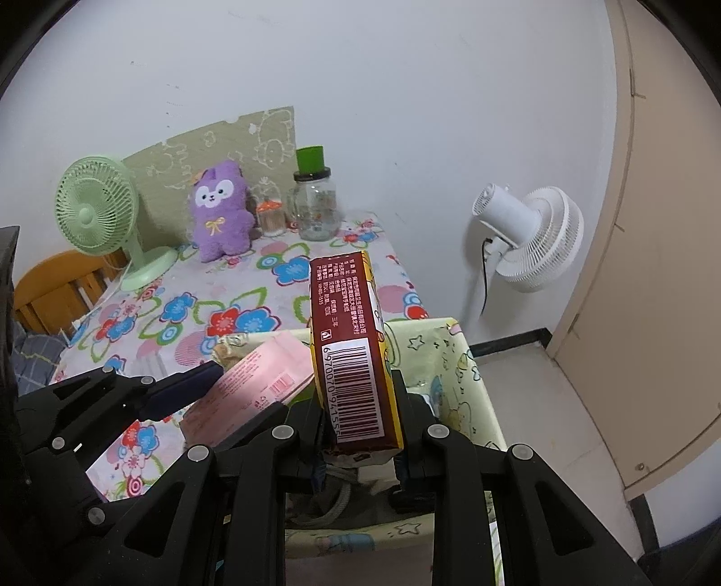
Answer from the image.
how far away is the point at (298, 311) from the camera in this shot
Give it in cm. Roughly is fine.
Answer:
38 centimeters
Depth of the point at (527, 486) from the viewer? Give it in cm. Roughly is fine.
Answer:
5 centimeters
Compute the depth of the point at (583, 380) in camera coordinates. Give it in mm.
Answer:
907 millimeters
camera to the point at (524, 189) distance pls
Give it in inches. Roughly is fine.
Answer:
26 inches
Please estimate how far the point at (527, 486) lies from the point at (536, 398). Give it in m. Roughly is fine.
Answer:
1.24 meters
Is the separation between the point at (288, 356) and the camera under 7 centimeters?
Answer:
no
